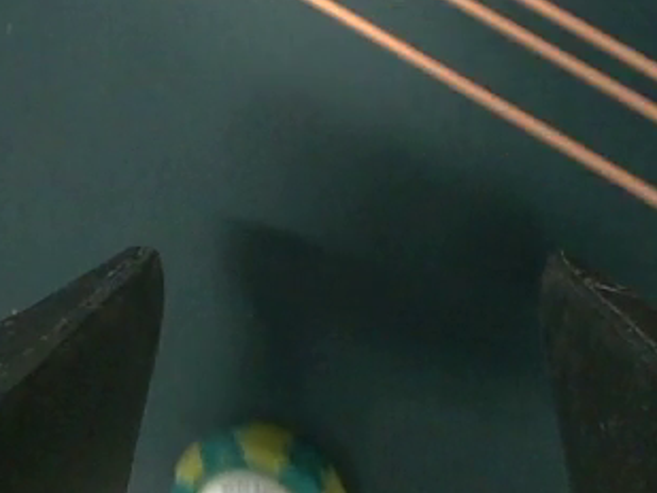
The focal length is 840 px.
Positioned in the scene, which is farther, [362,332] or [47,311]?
[362,332]

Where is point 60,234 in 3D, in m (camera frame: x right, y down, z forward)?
(-0.060, -0.003, 0.191)

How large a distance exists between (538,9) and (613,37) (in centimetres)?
1.3

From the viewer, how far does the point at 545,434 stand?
172 mm

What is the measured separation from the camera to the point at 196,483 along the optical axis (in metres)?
0.19

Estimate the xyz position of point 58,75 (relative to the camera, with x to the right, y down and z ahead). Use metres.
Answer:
(-0.057, -0.036, 0.175)

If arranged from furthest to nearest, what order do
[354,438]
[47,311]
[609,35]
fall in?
[354,438] → [609,35] → [47,311]

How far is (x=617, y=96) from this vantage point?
0.464 ft

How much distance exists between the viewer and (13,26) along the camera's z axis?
0.17m

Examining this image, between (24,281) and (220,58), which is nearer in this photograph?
(220,58)

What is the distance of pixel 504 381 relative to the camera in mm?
170

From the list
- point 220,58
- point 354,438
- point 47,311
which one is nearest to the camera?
point 47,311

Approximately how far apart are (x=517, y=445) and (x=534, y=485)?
1.0 cm

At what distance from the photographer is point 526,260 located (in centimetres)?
15.9

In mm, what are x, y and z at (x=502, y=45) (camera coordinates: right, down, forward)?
(31, -35, 144)

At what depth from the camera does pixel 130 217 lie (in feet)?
0.60

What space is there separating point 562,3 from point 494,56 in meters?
0.01

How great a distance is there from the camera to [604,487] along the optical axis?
0.12 metres

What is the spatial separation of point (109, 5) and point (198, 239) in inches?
2.02

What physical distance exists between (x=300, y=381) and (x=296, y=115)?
0.06 m

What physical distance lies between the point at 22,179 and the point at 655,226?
0.13 m

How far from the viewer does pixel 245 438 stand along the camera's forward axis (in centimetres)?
18.6

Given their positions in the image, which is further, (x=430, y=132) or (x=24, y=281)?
(x=24, y=281)
